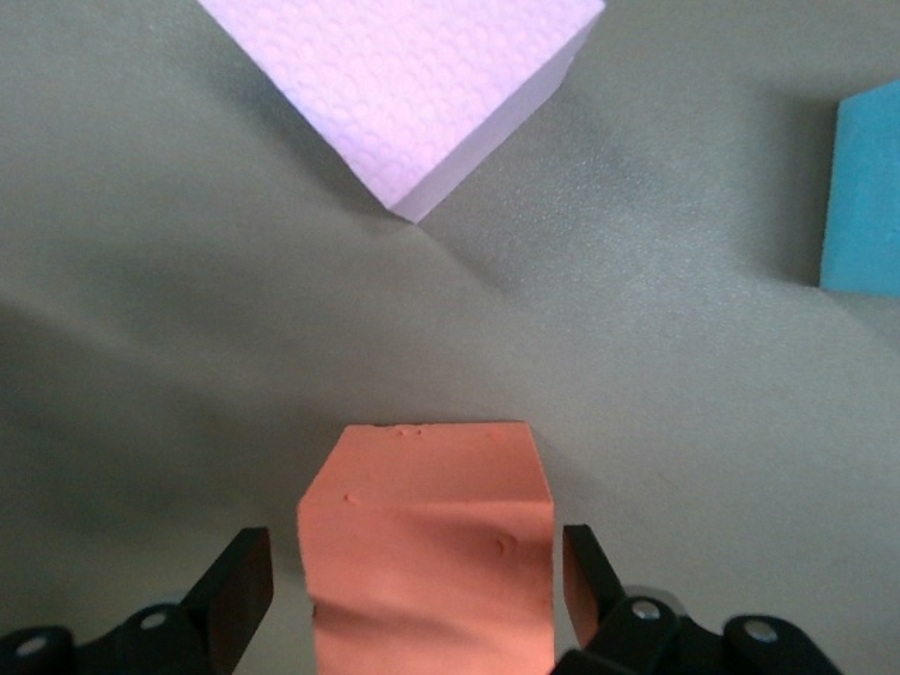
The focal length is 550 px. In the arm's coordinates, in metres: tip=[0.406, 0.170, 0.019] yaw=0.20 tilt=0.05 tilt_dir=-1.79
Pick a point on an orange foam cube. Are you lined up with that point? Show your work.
Orange foam cube: at (422, 519)
Spot straight below the gripper: (417, 537)
Gap right in the picture ≈ 0.004 m
Gap up in the picture ≈ 0.027 m
Picture right, in the arm's axes = (cos(yaw), sin(yaw)) = (cos(0.20), sin(0.20)) = (0.980, 0.199)
Picture up, in the arm's axes = (-sin(yaw), cos(yaw)) = (-0.199, 0.980)
Move = gap right · picture right + gap up · picture up = 0.004 · (0.980, 0.199) + 0.027 · (-0.199, 0.980) = (-0.001, 0.027) m
New position = tip + move = (0.406, 0.170) + (-0.001, 0.027) = (0.405, 0.197) m
Length of the move = √((-0.001)² + 0.027²) = 0.027 m
Lined up (within 0.02 m)? 0.027 ≥ 0.02, so no
